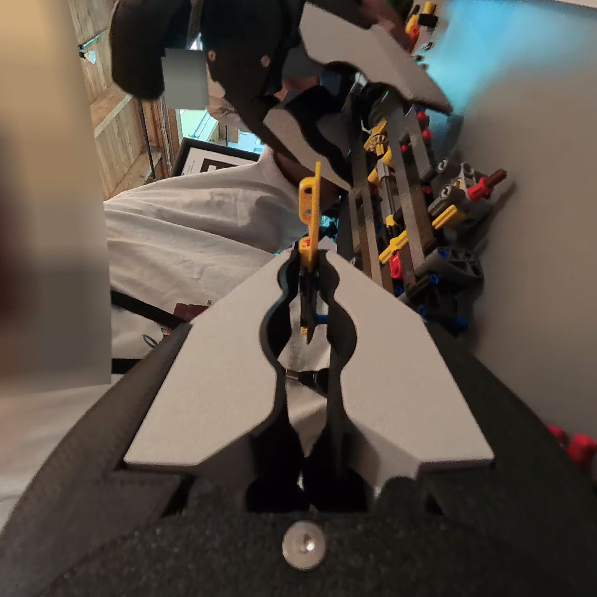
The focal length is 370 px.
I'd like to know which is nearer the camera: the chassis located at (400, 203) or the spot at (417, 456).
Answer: the spot at (417, 456)
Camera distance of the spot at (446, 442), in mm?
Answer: 66 mm
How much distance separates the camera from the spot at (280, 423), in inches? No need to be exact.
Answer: 3 in
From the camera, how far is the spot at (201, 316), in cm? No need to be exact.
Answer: 10 cm
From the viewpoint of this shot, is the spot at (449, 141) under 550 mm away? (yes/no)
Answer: yes
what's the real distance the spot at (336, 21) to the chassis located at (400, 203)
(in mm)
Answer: 109 mm
